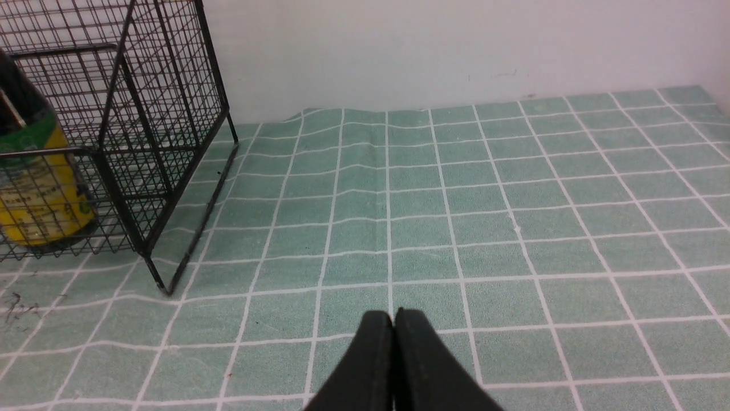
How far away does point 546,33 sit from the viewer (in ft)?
1.70

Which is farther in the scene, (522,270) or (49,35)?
(49,35)

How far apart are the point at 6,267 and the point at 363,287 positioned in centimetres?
29.2

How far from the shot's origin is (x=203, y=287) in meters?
0.38

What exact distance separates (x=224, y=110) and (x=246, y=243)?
17.1cm

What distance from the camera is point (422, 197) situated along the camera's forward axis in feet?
1.45

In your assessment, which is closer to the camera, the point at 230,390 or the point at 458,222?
the point at 230,390

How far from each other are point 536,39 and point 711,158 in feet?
0.64

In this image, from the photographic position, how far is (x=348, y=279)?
0.37m

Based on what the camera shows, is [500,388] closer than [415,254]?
Yes

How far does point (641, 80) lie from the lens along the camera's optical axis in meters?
0.55

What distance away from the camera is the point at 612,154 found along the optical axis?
0.47 m

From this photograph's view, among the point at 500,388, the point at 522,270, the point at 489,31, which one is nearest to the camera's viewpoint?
the point at 500,388

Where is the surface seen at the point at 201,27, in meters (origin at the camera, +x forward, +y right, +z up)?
(0.472, -0.148, 0.167)

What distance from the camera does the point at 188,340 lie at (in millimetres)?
342

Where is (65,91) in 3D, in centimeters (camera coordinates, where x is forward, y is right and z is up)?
(56.6, -32.6, 13.0)

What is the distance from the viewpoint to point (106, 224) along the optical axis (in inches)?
17.58

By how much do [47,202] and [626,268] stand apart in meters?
0.41

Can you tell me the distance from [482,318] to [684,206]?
203mm

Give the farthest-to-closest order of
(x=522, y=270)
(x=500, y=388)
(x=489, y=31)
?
(x=489, y=31), (x=522, y=270), (x=500, y=388)

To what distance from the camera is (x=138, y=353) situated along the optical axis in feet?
1.10

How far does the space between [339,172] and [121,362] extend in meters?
0.24

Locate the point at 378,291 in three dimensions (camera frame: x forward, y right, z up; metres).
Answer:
(0.361, 0.009, -0.057)
